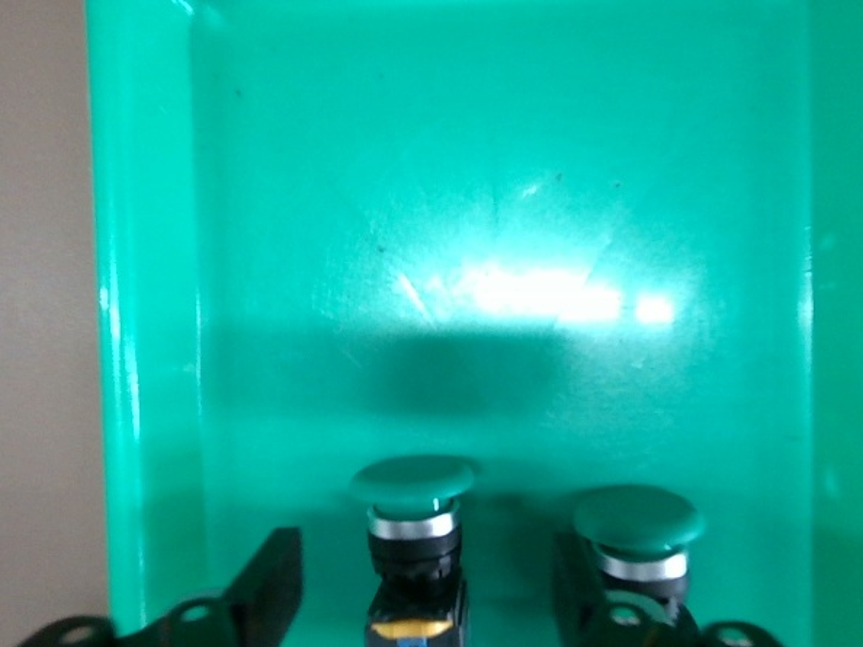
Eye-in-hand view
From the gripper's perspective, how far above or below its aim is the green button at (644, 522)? Up 5 millimetres
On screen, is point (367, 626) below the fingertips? Yes
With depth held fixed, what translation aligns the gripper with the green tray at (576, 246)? Right 47 millimetres, then up 91 millimetres
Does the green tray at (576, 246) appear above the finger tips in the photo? Yes
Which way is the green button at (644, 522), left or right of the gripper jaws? Right
